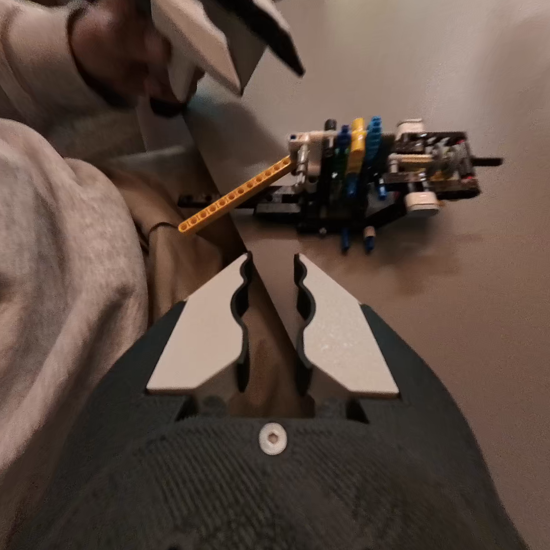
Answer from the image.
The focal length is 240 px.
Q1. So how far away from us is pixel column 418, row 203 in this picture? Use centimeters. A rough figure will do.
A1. It's roughly 13cm from the lens.

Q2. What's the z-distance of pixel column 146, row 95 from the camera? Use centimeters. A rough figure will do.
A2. 22cm, roughly.

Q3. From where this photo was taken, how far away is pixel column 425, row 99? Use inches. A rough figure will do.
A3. Roughly 8in.

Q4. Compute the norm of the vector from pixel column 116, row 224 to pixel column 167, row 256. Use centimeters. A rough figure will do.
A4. 5cm or so.

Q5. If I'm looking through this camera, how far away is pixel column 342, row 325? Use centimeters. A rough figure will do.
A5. The camera is 8cm from pixel column 342, row 325.

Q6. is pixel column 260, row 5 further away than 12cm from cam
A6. yes

